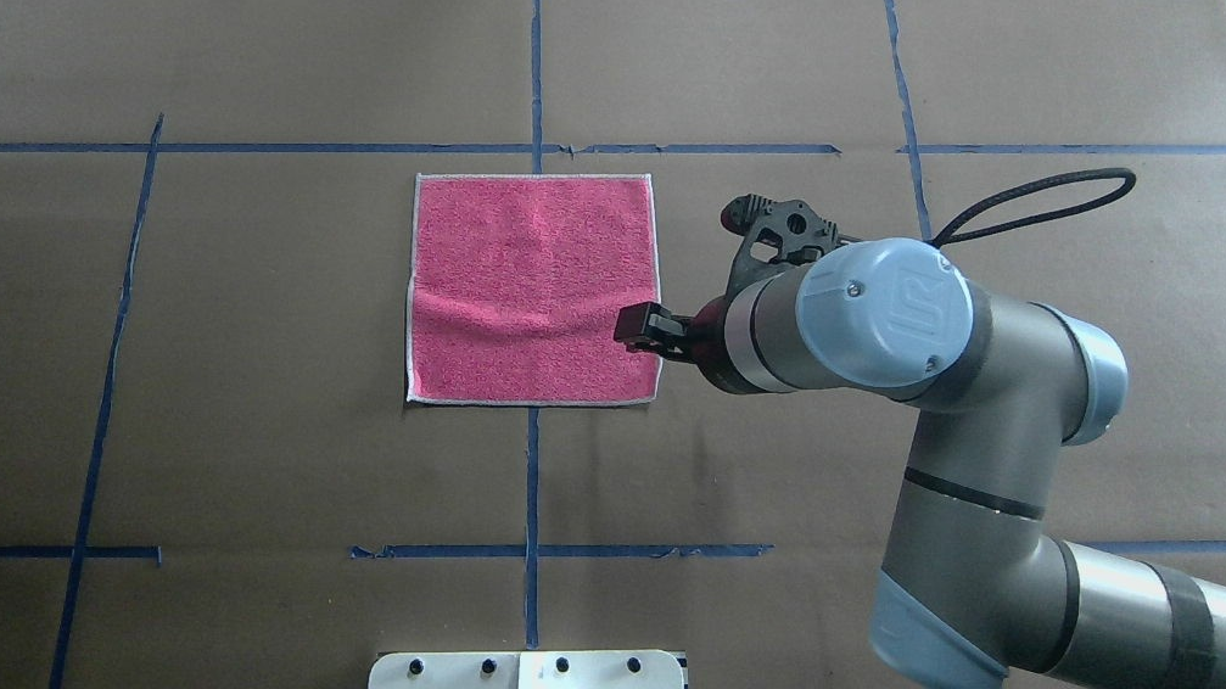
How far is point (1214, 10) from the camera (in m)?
0.97
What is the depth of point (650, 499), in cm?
77.0
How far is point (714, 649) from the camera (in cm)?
73.2
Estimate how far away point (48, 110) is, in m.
0.91
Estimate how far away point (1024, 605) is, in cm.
45.2
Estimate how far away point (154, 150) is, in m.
0.89
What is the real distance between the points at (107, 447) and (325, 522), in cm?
21.8
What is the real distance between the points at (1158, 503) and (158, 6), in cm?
113.1
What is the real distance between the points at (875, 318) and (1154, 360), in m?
0.58
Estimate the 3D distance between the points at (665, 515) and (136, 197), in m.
0.61
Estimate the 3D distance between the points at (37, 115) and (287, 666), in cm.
62.0
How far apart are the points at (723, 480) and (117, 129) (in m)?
0.71
